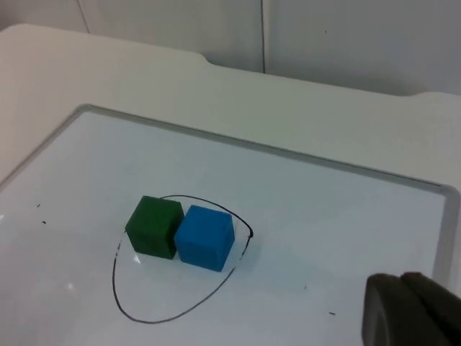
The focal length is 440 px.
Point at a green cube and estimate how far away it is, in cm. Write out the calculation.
Location: (154, 226)
Endpoints: (147, 254), (159, 198)
Apparent size = √((159 - 147)² + (254 - 198)²) = 57 px
Real size ≈ 6.5 cm
Depth = focal length · real size / apparent size = 440 · 6.5 / 57 = 50.2 cm
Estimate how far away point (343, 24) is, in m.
0.678
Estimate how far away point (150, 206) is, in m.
0.502
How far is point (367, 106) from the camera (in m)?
0.681
